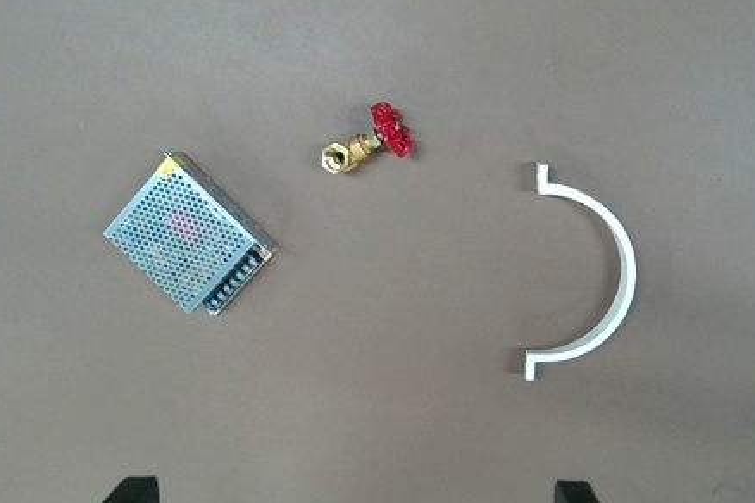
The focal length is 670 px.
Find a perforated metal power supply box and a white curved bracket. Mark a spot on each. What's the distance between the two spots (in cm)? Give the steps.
Perforated metal power supply box: pixel (183, 231), depth ≈ 61.3 cm
White curved bracket: pixel (628, 266), depth ≈ 59.1 cm
Difference across the image ≈ 40.2 cm
Depth difference = 61.3 − 59.1 = 2.2 cm
Straight-line distance = √(difference across the image² + depth difference²) = √(40.2² + 2.2²) = 40.3 cm
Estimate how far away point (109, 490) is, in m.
0.709
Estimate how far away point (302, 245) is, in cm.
63.8
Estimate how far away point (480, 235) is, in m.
0.621
